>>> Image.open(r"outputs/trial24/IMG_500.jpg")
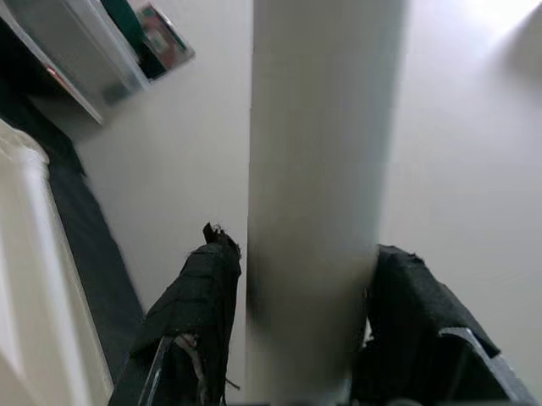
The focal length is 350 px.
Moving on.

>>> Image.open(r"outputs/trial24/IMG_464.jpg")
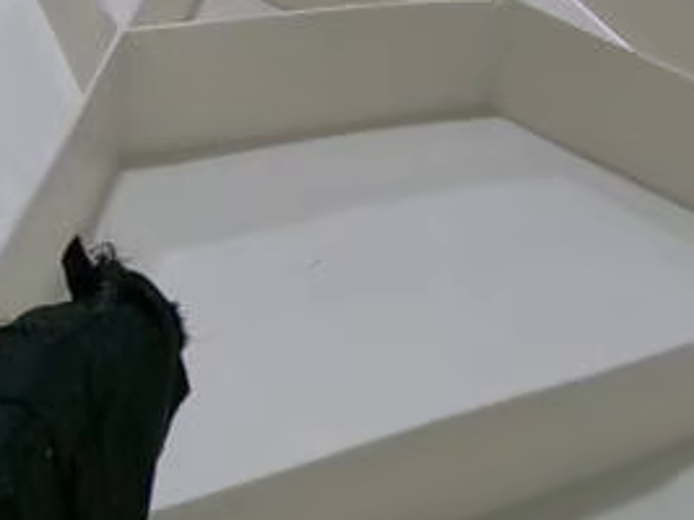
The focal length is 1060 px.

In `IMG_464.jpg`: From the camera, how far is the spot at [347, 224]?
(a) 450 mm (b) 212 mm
b
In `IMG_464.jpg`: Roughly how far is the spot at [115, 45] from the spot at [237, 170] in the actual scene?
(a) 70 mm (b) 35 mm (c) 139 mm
b
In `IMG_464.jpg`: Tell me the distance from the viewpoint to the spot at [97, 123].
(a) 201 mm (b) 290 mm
a
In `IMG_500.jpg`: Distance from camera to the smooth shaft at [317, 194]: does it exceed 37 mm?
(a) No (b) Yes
b
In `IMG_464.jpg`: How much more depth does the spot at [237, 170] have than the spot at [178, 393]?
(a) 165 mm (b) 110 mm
b
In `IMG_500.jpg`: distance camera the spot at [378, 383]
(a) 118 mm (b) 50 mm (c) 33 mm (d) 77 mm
d
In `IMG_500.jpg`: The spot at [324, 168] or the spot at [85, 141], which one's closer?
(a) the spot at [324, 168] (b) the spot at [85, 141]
a
